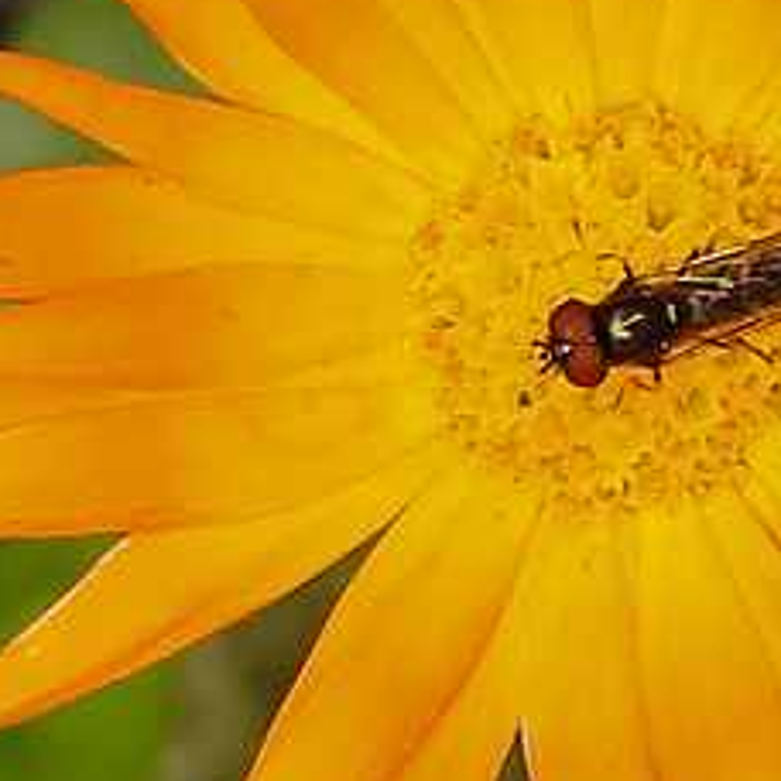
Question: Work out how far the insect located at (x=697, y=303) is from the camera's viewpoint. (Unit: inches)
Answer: 3.9 in

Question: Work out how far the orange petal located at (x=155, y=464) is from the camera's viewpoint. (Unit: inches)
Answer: 3.7 in

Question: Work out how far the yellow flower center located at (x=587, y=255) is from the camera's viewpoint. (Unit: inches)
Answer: 4.1 in

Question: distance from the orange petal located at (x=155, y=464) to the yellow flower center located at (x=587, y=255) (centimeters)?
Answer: 1.6 cm

